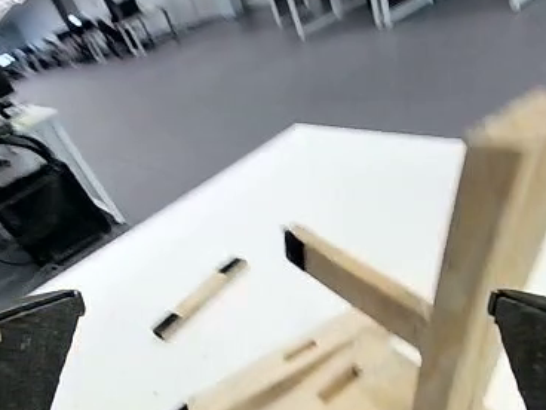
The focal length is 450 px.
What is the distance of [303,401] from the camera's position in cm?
32.4

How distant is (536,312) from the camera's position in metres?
0.079

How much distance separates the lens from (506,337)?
0.290 feet

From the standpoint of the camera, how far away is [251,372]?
0.361 m

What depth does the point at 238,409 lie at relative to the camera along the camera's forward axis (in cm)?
34.3

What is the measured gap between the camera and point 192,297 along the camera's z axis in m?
0.516

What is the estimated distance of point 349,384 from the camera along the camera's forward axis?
324mm

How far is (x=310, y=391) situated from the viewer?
33.1 centimetres
